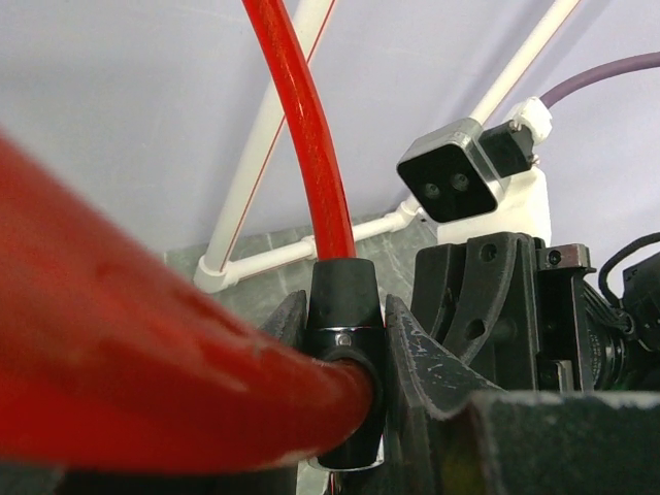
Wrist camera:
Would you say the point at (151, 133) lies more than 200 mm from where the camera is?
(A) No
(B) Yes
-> B
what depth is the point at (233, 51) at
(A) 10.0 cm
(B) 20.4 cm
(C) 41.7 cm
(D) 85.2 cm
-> C
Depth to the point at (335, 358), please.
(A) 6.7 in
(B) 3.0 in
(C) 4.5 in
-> C
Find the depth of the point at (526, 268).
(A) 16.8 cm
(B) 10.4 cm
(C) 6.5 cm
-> A
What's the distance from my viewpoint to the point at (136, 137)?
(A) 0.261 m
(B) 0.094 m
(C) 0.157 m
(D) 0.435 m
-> D
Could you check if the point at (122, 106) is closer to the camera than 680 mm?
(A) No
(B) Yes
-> B
